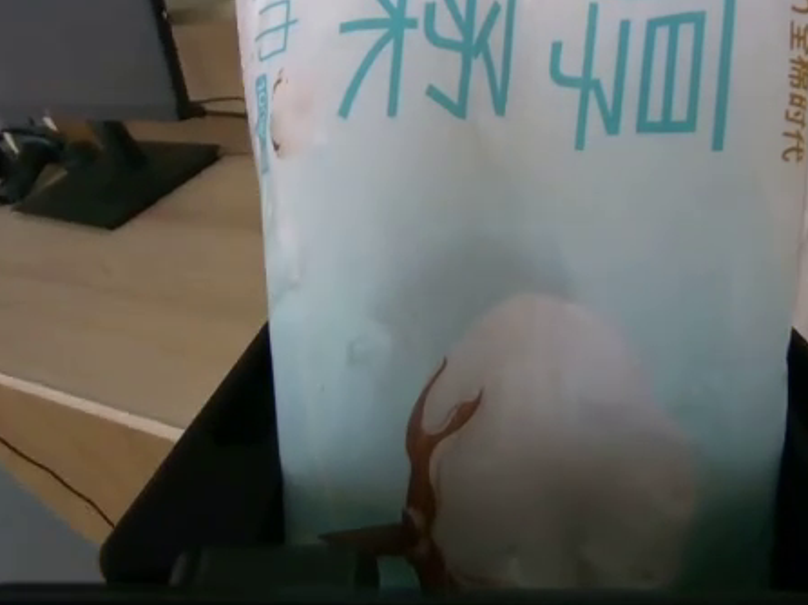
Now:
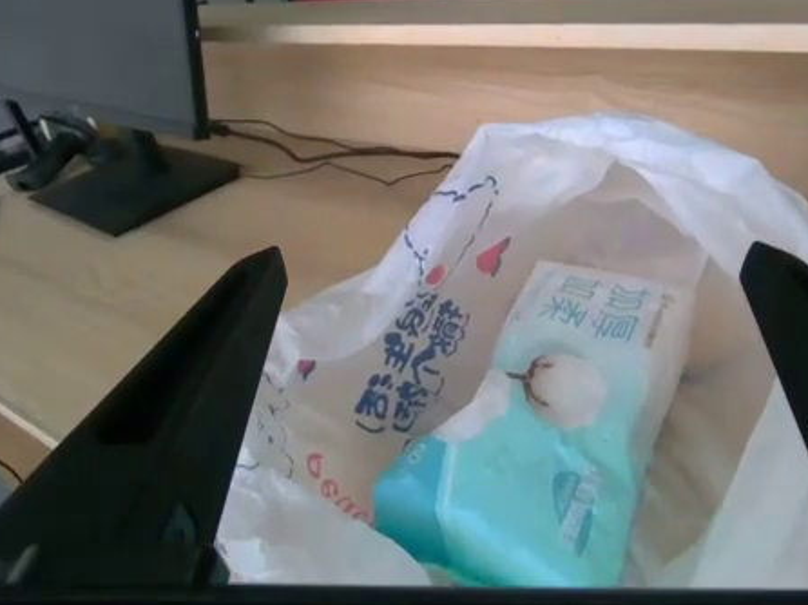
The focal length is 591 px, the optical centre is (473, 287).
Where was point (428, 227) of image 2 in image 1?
hidden
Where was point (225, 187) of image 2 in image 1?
[208, 169]
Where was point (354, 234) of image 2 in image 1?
hidden
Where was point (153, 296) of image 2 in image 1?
[167, 274]
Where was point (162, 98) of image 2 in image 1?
[138, 85]
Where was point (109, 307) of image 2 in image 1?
[127, 290]
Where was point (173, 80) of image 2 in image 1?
[147, 64]
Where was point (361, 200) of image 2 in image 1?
hidden
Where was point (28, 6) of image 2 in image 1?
out of view
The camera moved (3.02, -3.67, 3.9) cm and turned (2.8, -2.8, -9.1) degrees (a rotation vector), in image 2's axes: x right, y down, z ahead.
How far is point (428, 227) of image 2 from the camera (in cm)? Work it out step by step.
In image 1: hidden, so can't triangulate
Depth by eye: about 31.9 cm
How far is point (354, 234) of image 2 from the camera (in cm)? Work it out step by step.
In image 1: hidden, so can't triangulate
Depth by eye: about 57.8 cm
